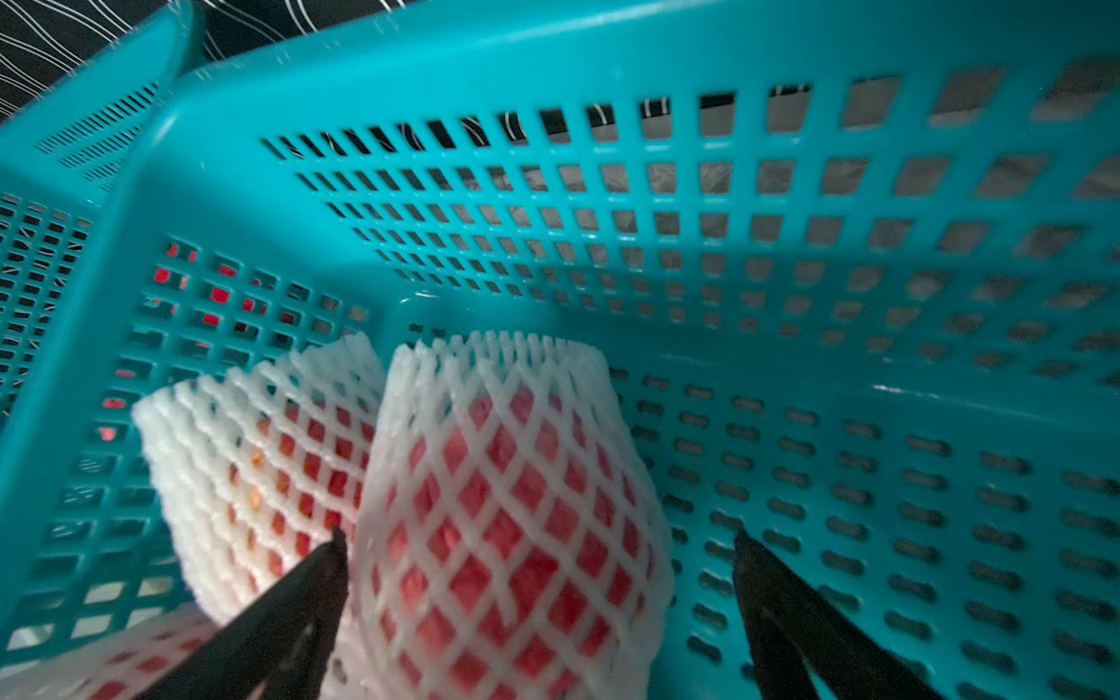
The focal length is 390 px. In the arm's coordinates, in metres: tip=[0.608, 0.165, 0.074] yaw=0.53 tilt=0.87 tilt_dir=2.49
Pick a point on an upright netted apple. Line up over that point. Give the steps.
Upright netted apple: at (508, 504)
Spot straight below the gripper: (545, 565)
Gap right in the picture ≈ 0.000 m
Gap up in the picture ≈ 0.014 m
Picture right, in the arm's axes = (cos(yaw), sin(yaw)) = (cos(0.53), sin(0.53)) = (0.863, 0.506)
Picture up, in the arm's axes = (-sin(yaw), cos(yaw)) = (-0.506, 0.863)
Move = gap right × picture right + gap up × picture up = 0.000 × (0.863, 0.506) + 0.014 × (-0.506, 0.863) = (-0.007, 0.012) m
Goal = tip + move = (0.608, 0.165) + (-0.007, 0.012) = (0.601, 0.177) m
Distance to move = √((-0.007)² + 0.012²) = 0.014 m
Already lined up (within 0.02 m)? 0.014 < 0.02, so yes
